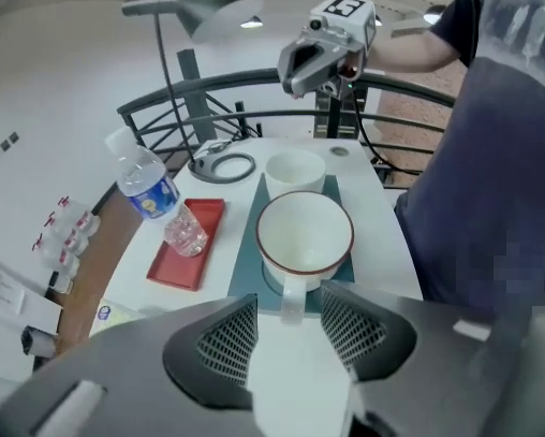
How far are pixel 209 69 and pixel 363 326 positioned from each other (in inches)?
181.38

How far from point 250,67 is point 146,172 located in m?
4.303

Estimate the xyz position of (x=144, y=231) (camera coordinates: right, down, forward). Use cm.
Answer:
(-31.0, 3.5, 34.0)

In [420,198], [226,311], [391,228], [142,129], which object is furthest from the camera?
[142,129]

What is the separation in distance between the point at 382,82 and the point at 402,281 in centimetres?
90.9

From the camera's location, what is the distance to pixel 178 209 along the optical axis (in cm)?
21.7

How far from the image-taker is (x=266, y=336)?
0.673 ft

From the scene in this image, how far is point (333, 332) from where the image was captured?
0.099 meters

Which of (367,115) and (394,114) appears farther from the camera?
(394,114)

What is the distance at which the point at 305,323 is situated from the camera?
211mm

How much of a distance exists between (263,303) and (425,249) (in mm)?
285

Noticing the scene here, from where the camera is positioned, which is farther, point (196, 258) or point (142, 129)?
point (142, 129)

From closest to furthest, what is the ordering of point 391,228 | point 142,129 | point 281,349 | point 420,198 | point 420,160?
point 281,349 → point 420,198 → point 391,228 → point 142,129 → point 420,160

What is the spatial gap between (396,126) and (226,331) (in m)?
4.626

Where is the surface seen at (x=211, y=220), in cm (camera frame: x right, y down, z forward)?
(-13.1, 0.5, 34.1)

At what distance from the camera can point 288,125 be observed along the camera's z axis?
3487 millimetres

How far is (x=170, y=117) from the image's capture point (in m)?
1.959

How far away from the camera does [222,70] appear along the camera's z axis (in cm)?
289.2

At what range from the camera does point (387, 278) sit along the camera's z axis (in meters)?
0.233

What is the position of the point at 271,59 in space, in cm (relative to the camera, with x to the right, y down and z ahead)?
(-6.5, -347.9, 263.5)

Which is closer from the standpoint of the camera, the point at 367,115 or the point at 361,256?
the point at 361,256

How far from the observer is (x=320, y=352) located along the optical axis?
18.4 centimetres

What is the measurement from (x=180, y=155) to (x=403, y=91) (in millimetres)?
1863
